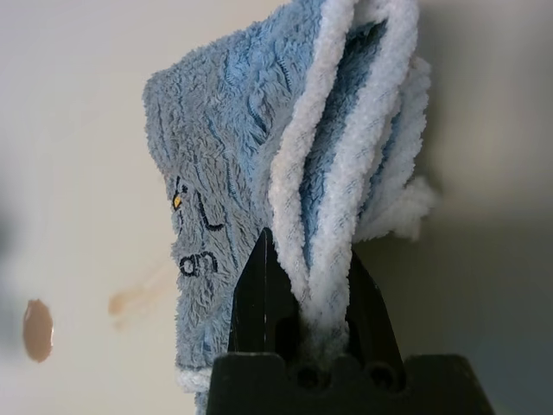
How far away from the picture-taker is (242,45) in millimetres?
131

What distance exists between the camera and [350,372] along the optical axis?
0.207ft

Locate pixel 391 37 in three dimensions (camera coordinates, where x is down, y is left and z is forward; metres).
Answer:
(-0.045, -0.032, 0.089)

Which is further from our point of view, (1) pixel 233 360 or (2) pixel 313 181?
(2) pixel 313 181

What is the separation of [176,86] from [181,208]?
0.175ft

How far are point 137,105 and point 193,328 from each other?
0.16 meters

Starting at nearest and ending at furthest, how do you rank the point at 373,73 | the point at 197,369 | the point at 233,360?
the point at 233,360 < the point at 373,73 < the point at 197,369

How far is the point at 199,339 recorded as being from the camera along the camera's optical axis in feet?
0.44

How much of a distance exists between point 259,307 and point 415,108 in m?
0.08

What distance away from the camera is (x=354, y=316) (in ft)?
0.26

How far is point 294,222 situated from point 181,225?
0.243 ft

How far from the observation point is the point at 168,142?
148mm

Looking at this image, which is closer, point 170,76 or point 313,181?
point 313,181

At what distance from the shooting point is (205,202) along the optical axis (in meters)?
0.14

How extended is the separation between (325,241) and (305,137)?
28 millimetres

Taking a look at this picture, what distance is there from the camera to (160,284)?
0.20m

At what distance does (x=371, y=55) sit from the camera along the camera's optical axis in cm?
9.1

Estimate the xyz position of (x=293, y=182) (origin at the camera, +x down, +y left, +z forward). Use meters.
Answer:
(-0.006, -0.006, 0.089)

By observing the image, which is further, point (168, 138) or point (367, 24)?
point (168, 138)

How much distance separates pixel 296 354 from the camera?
0.08 m

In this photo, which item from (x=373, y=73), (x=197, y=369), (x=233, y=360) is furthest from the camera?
(x=197, y=369)

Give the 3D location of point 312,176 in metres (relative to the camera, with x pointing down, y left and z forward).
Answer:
(-0.008, -0.011, 0.092)

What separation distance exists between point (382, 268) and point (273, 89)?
0.282ft
